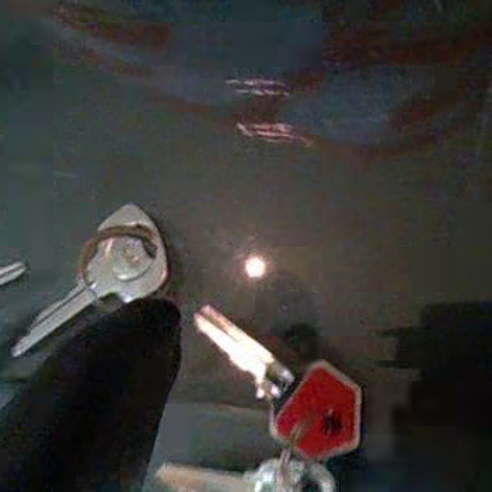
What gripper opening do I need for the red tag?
Around 19 mm.
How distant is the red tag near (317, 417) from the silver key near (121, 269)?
Around 60 mm.
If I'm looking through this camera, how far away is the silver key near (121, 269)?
Around 141 mm.
